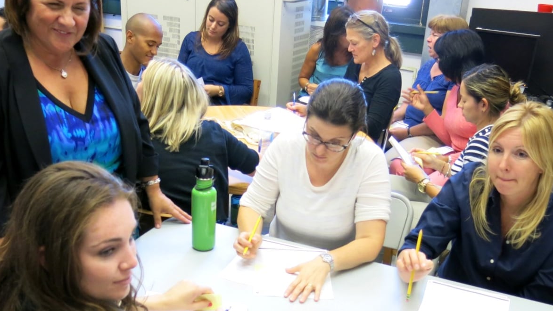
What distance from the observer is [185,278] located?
1.48 metres

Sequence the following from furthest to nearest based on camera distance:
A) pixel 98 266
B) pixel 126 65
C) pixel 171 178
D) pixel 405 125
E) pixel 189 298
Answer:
pixel 405 125, pixel 126 65, pixel 171 178, pixel 189 298, pixel 98 266

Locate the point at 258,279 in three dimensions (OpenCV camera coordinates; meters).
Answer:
(-0.05, 0.35, 1.48)

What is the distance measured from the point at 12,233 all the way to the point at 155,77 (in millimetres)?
1276

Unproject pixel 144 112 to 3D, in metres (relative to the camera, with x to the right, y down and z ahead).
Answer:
(-0.57, -0.18, 2.23)

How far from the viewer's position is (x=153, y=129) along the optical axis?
2182 millimetres

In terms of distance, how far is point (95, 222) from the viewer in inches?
39.1

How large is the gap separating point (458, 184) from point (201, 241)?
0.86 metres

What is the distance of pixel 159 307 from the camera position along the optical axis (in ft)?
4.27

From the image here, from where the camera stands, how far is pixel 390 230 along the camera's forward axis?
6.80 ft

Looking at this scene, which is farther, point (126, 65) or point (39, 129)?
point (126, 65)

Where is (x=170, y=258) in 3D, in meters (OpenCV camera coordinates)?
(-0.32, 0.31, 1.57)

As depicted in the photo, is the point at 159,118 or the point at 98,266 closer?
the point at 98,266

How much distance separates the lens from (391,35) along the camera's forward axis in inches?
172

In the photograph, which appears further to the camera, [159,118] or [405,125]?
[405,125]

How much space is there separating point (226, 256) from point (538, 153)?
99 cm

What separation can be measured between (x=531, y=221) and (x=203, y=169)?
100 centimetres

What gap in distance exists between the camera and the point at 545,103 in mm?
3752

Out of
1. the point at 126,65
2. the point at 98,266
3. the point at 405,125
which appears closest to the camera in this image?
the point at 98,266

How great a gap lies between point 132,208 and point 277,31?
9.73 ft

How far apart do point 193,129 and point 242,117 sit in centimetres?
101

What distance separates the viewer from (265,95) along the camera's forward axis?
13.4 feet

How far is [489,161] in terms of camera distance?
1.68 meters
